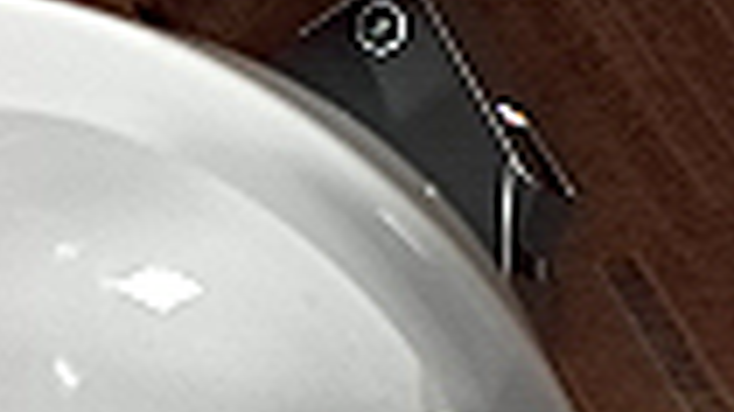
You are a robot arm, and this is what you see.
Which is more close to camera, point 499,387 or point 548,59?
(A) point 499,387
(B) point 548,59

(A)

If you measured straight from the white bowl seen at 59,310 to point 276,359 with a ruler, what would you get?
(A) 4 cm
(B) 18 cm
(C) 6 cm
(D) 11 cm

(C)

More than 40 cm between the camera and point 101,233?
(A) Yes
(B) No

(B)

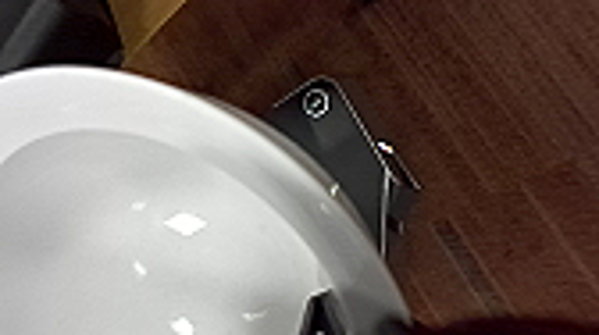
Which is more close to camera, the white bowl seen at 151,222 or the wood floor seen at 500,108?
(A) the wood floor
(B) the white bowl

(B)

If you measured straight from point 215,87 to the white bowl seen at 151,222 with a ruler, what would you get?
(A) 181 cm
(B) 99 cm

(B)

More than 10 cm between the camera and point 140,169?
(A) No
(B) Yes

(B)

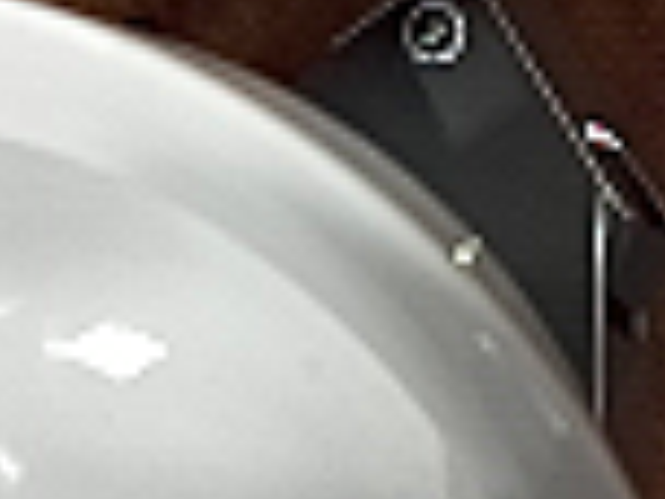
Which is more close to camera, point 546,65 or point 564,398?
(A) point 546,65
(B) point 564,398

(B)

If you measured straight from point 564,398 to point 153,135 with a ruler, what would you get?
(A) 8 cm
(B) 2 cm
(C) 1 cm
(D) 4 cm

(A)

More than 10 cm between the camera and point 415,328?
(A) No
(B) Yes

(B)

